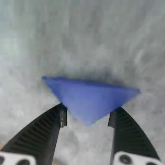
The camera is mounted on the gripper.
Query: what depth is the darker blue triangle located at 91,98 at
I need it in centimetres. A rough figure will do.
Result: around 12 cm
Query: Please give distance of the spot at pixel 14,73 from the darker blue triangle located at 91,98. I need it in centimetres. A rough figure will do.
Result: around 6 cm
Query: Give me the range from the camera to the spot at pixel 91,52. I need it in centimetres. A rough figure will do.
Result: around 10 cm
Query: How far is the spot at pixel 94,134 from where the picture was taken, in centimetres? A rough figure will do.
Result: around 14 cm
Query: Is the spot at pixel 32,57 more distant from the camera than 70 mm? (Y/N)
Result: Y
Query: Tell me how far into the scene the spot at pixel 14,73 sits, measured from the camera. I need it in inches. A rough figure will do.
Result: around 4 in
